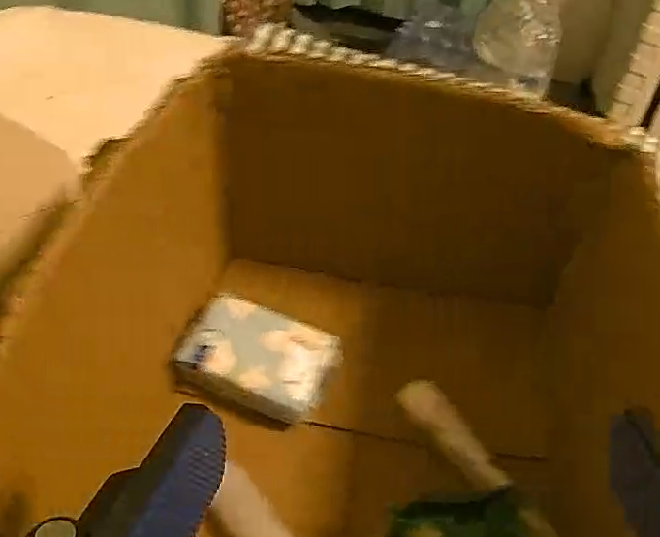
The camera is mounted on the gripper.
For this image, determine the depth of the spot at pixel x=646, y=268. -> around 23.0cm
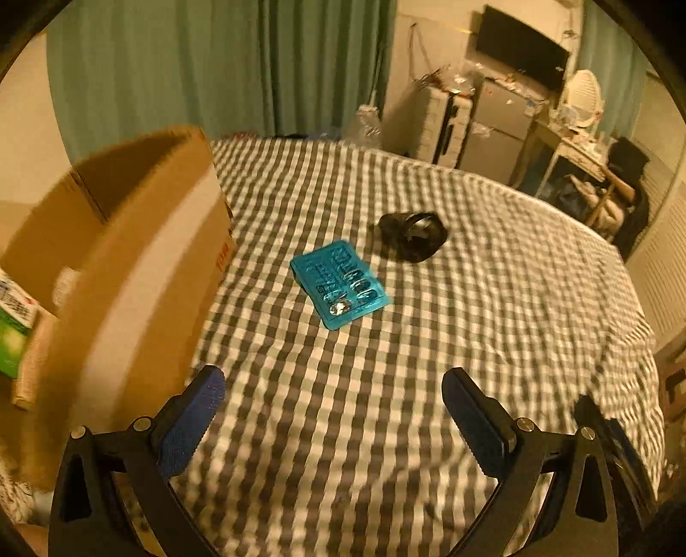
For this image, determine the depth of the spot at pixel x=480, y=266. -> around 29.9cm
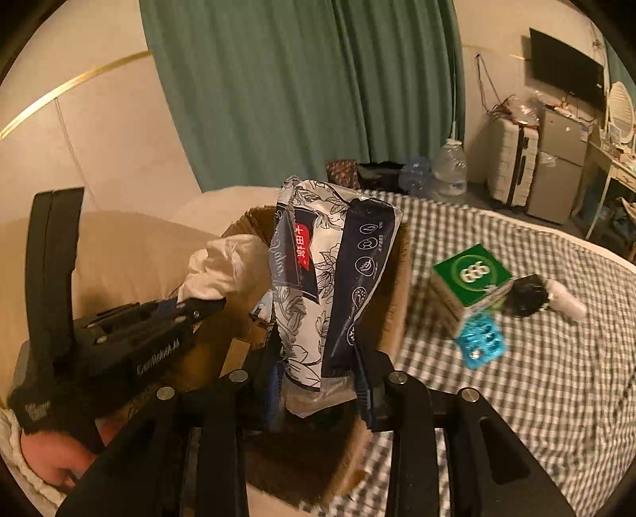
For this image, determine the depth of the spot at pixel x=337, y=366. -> around 10.0cm
